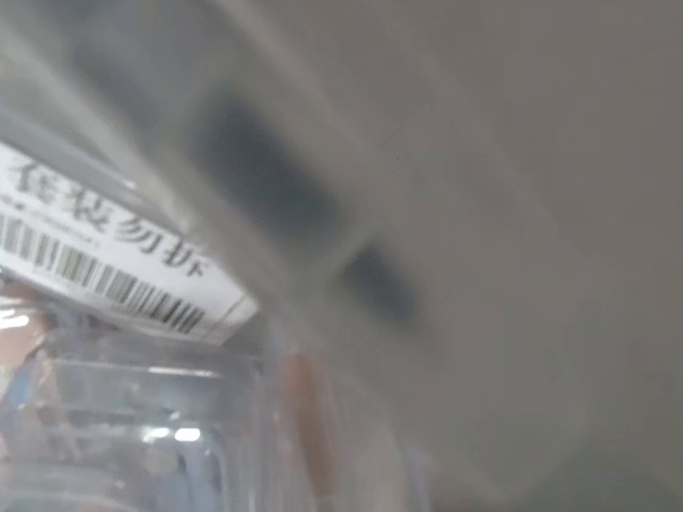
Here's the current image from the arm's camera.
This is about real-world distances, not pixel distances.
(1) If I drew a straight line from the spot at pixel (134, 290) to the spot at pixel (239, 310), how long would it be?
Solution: about 1.7 centimetres
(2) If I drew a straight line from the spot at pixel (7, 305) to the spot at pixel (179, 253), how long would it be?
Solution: about 4.0 centimetres
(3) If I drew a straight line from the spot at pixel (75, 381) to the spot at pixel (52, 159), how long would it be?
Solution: about 4.7 centimetres
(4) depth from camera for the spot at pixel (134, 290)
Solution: about 8.1 centimetres
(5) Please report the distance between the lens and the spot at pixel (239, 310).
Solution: about 8.4 centimetres
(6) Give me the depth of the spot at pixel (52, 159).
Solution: about 6.3 centimetres
